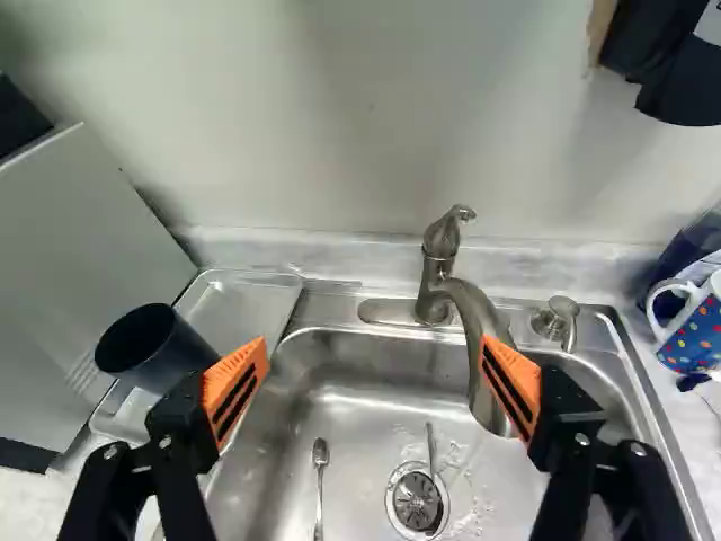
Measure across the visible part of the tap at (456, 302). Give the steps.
Real span ≈ 23.3 cm
Endpoints: (432, 223), (496, 432)
Apparent span = √((496 − 432)² + (432 − 223)²) = 219 px
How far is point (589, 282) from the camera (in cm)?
46.4
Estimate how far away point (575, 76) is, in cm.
28.9
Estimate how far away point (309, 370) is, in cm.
56.3
